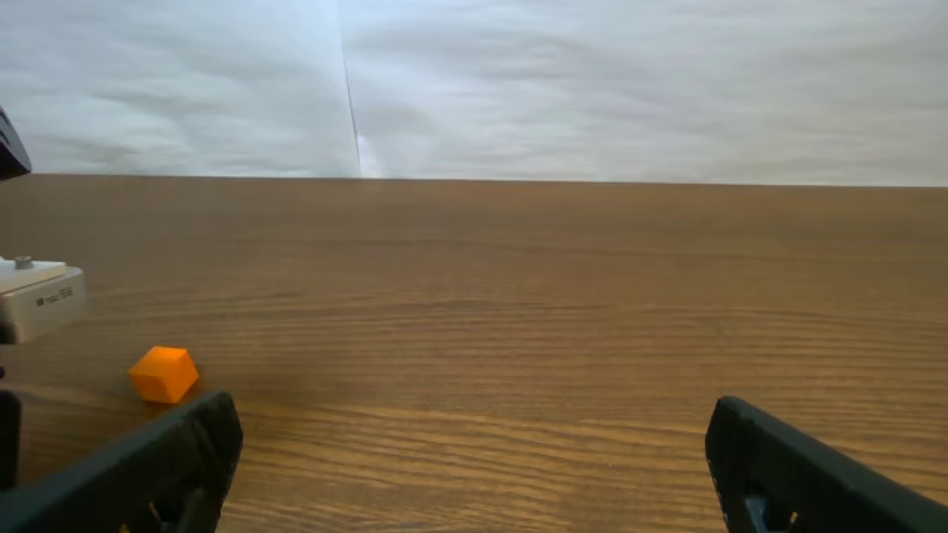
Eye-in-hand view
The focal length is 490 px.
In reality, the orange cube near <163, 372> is 1.7 inches wide.
